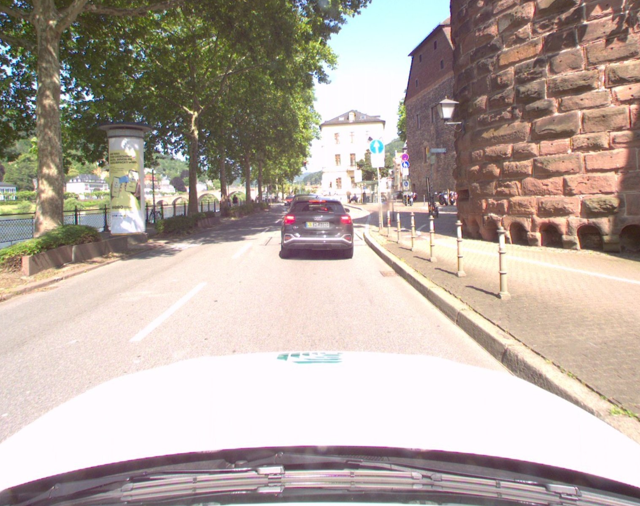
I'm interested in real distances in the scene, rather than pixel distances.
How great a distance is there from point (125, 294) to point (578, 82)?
9557 millimetres

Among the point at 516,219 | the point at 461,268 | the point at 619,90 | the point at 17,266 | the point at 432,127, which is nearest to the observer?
the point at 461,268

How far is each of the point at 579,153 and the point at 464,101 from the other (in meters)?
3.43

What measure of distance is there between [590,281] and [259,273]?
17.8ft

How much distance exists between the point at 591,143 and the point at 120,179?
13.8 meters

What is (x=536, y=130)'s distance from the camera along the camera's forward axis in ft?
29.0

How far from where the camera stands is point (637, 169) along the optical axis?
26.2 feet

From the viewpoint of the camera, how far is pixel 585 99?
26.8 feet

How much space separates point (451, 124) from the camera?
10976 mm

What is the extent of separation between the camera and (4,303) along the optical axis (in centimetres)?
685

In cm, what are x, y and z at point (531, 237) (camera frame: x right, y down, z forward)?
(474, -37, 943)

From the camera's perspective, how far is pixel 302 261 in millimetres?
9717

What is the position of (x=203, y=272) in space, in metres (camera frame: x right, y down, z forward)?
(-2.45, 0.37, 8.56)

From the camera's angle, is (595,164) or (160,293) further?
(595,164)

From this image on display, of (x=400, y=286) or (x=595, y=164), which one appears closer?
(x=400, y=286)

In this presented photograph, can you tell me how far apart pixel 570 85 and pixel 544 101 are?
563 millimetres

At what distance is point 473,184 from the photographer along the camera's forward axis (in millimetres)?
10709

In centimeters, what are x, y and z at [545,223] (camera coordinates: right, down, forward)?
(497, -67, 925)

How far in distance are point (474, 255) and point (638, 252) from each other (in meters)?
3.19

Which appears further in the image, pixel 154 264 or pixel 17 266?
pixel 154 264

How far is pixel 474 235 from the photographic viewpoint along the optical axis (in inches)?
440

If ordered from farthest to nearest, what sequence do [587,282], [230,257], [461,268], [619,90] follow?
1. [230,257]
2. [619,90]
3. [461,268]
4. [587,282]

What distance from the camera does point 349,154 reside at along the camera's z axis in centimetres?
7194
